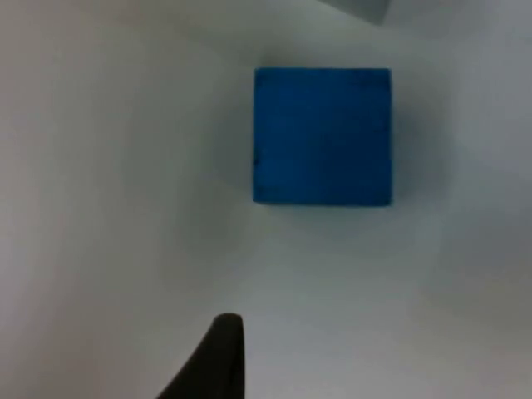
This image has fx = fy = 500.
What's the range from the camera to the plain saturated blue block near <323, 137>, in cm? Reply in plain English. The plain saturated blue block near <323, 137> sits 18.0 centimeters from the camera.
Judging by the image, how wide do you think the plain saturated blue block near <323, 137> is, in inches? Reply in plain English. A grasp on the plain saturated blue block near <323, 137> requires a jaw opening of about 1.9 inches.
